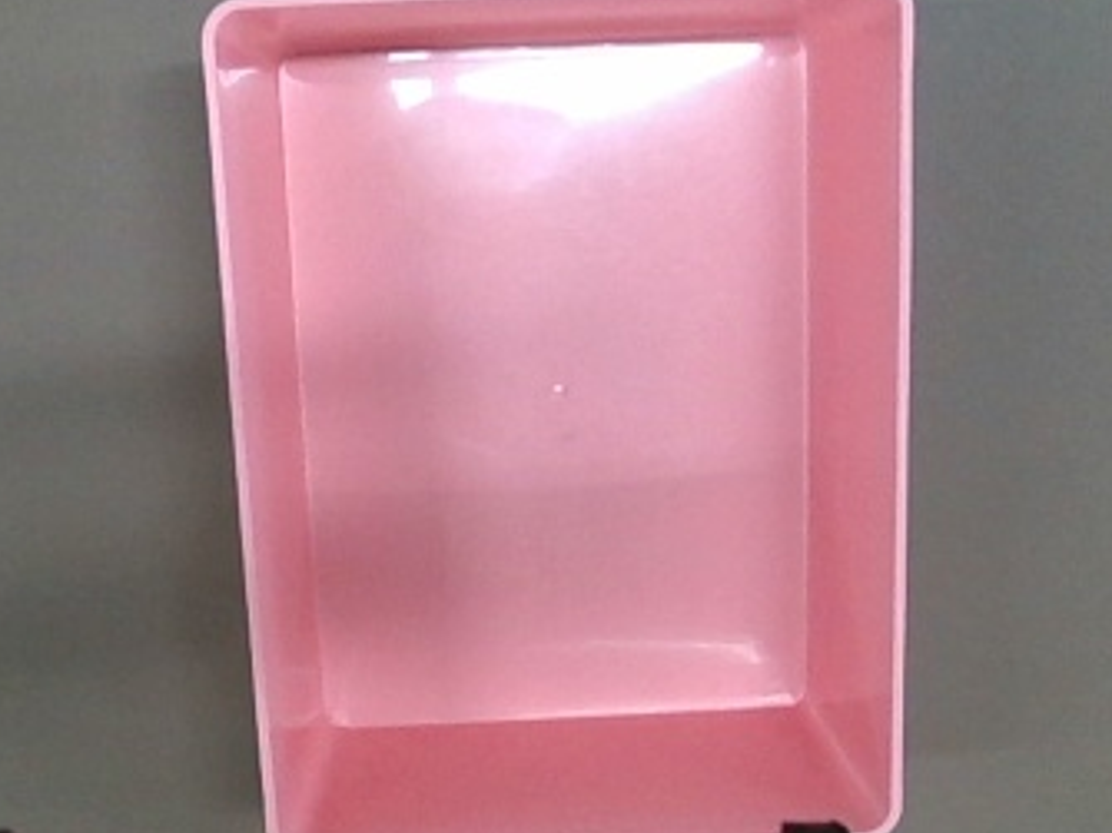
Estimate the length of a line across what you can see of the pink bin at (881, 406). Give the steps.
Real span: about 24.3 cm
Edges: (233, 435), (906, 406)
Span in pixels = sqrt((906 - 233)^2 + (435 - 406)^2) = 674 px
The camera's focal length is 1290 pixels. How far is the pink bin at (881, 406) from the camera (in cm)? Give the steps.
Depth = focal length * real span / span in pixels = 1290 * 24.3 / 674 = 46.5 cm
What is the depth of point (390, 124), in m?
0.535
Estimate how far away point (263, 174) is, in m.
0.501
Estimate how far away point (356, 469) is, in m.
0.561
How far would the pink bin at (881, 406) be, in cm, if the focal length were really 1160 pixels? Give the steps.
Depth = focal length * real span / span in pixels = 1160 * 24.3 / 674 = 41.8 cm
